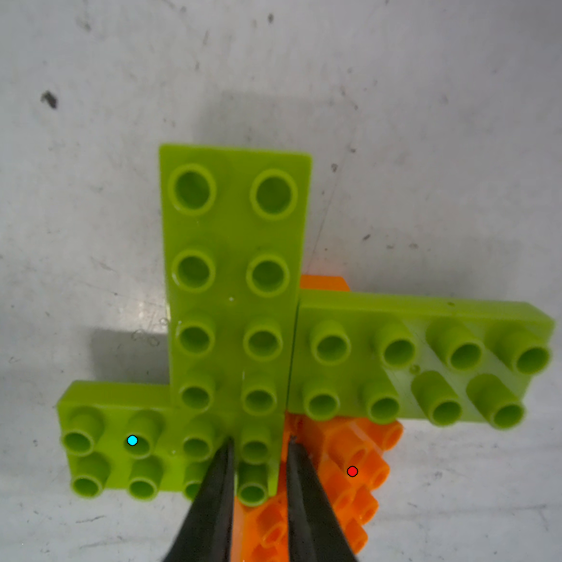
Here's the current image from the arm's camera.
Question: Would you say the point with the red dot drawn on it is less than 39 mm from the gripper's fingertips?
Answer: Yes

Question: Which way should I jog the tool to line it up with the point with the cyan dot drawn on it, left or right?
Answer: Left

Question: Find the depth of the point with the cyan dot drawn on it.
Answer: About 94 mm

